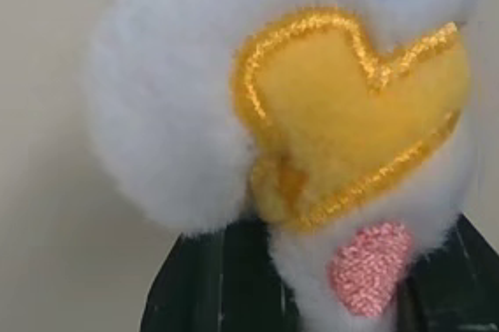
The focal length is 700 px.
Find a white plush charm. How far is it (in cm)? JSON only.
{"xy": [278, 60], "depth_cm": 6.7}
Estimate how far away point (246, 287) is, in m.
0.07
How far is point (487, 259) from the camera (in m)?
0.07
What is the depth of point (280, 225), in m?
0.07
